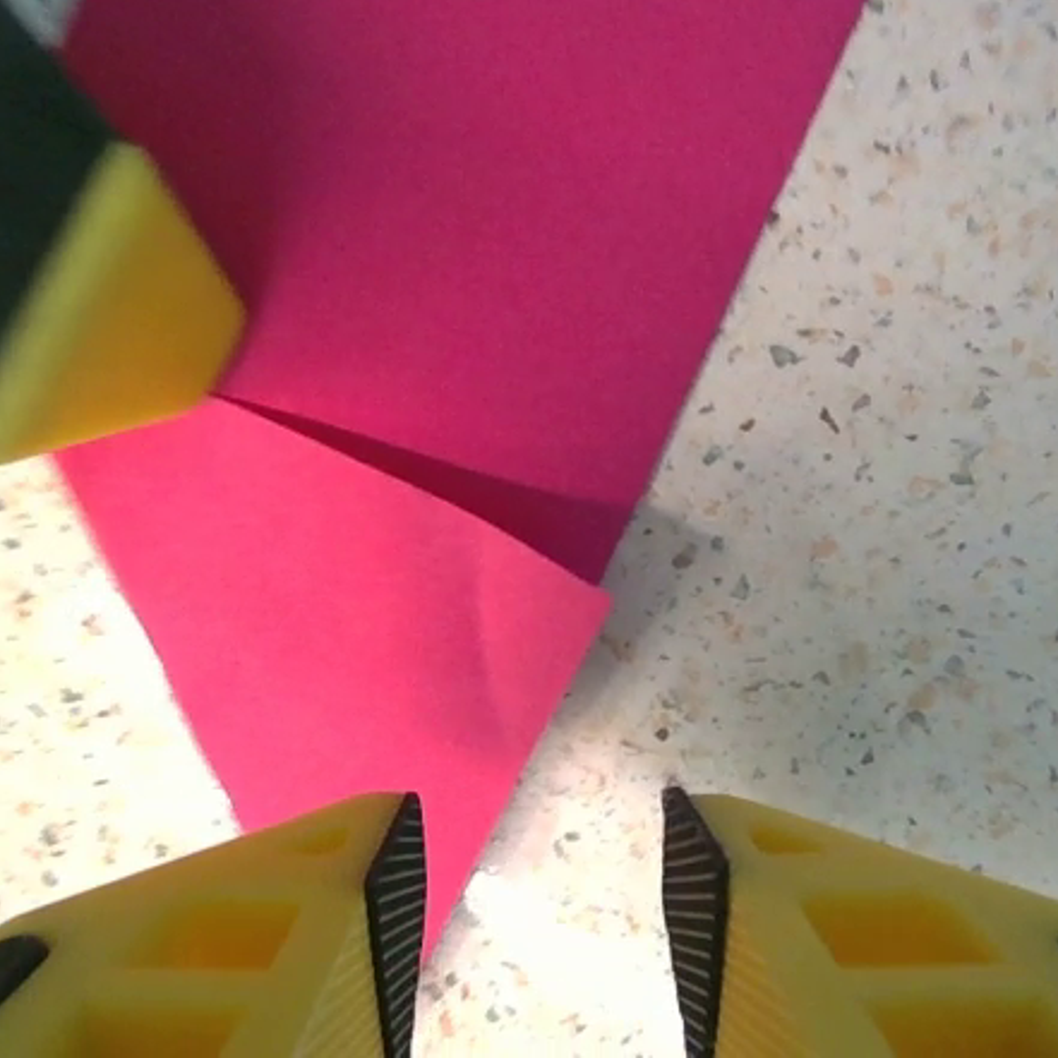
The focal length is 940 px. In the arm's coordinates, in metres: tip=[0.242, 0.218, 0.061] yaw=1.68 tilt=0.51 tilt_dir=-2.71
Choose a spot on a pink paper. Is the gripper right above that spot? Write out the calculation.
Pink paper: at (353, 636)
Where the gripper would land: (606, 718)
Gap right in the image ≈ -0.042 m
Gap up in the image ≈ 0.013 m
Image right, in the arm's axes = (cos(yaw), sin(yaw)) = (cos(1.68), sin(1.68)) = (-0.109, 0.994)
Image up, in the arm's axes = (-sin(yaw), cos(yaw)) = (-0.994, -0.109)
Move = gap right × image right + gap up × image up = -0.042 × (-0.109, 0.994) + 0.013 × (-0.994, -0.109) = (-0.008, -0.043) m
Target = tip + move = (0.242, 0.218) + (-0.008, -0.043) = (0.234, 0.175) m
Length of the move = √((-0.008)² + (-0.043)²) = 0.044 m
Lined up (within 0.02 m)? 0.044 ≥ 0.02, so no
